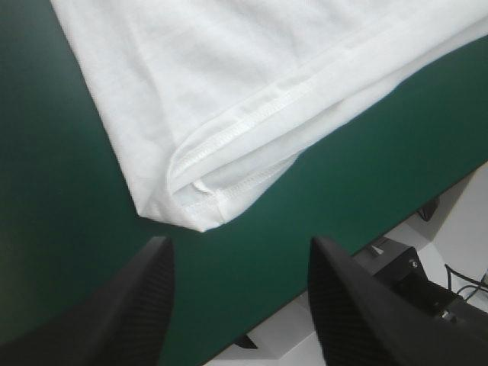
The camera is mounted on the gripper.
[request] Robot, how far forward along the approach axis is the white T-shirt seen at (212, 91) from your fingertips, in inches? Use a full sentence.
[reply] The gripper's remaining advance to be level with the white T-shirt seen at (212, 91) is 4.8 inches.
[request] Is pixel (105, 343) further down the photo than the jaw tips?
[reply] Yes.
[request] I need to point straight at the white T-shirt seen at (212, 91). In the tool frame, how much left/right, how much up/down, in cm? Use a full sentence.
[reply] To line the gripper up with the white T-shirt seen at (212, 91) in its own frame, it should move 1.7 centimetres left and 3.3 centimetres up.
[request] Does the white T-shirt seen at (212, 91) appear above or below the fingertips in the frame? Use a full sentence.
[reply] The white T-shirt seen at (212, 91) appears above the fingertips in the frame.
